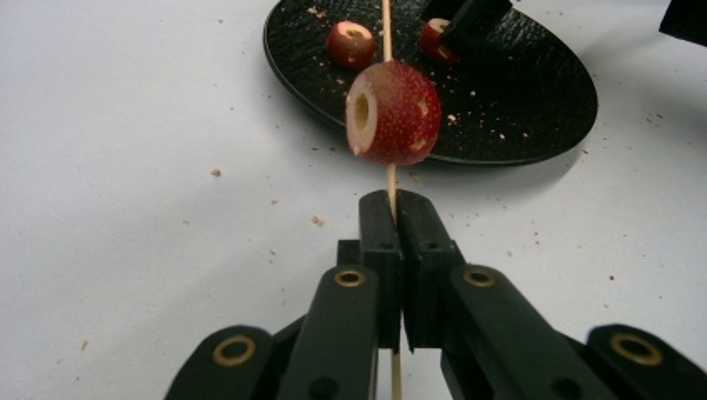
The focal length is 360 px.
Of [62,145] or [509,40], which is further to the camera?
[509,40]

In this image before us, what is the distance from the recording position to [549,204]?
188mm

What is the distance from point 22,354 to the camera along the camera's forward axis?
0.378 ft

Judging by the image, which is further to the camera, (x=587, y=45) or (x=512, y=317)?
(x=587, y=45)

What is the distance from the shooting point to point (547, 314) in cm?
14.9

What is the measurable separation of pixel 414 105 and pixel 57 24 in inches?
10.38

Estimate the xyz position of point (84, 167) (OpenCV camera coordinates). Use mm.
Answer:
(-122, -15, 163)

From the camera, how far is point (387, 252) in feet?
0.251

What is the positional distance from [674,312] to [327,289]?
0.174m

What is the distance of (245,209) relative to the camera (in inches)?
6.34

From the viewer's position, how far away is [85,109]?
0.186 meters

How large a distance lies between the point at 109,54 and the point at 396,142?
0.717 feet

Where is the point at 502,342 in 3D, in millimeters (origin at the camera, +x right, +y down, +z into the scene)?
(22, 21, 52)

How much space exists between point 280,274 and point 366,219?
6.8 cm

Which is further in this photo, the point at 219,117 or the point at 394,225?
the point at 219,117

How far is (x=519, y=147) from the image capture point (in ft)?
0.599

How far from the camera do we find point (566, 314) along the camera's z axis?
15.0 cm

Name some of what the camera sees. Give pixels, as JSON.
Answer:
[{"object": "thin wooden skewer", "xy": [389, 179]}]
